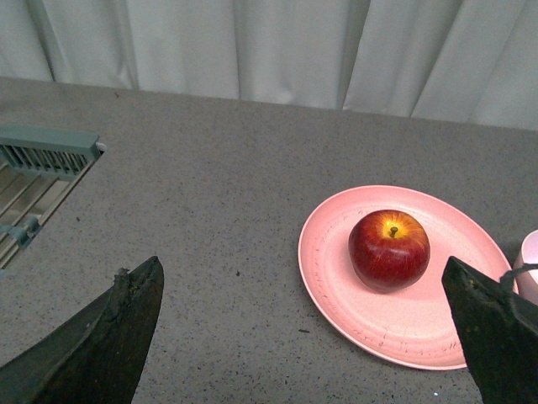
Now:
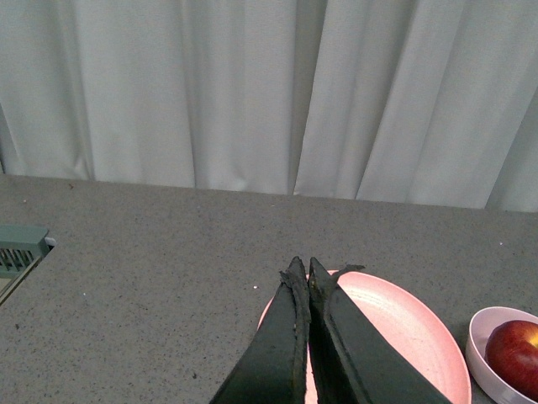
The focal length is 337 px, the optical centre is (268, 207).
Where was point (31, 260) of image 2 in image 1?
[85, 164]
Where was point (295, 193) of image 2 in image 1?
[344, 107]
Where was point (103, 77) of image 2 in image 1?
out of view
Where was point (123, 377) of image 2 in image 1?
[172, 269]
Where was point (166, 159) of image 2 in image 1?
[210, 67]
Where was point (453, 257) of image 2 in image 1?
[516, 182]
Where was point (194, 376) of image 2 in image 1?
[237, 274]
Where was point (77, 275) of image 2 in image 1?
[127, 178]
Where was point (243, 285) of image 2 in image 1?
[286, 196]
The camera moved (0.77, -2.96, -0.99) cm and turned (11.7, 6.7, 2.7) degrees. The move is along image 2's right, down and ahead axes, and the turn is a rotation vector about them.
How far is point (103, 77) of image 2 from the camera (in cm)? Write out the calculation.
Same point in image 1: out of view, so can't triangulate
Depth ≈ 57.4 cm
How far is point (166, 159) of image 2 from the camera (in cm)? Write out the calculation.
Same point in image 1: (210, 67)
Lens distortion: small
Without the rotation = (210, 67) rotated by (-11.7, -6.7, -2.7) degrees = (168, 143)
Disparity in y = 143 − 159 = -16 px
Pixels from centre = 143 − 207 = -64 px
Depth = (focal length × move down − pixels from centre × move ahead) ÷ disparity = (337 × (-2.96) − (-64) × (-0.99)) ÷ (-16) = (-997.52 − 63.36) ÷ (-16) = -1060.88 ÷ (-16) = 66.3 cm
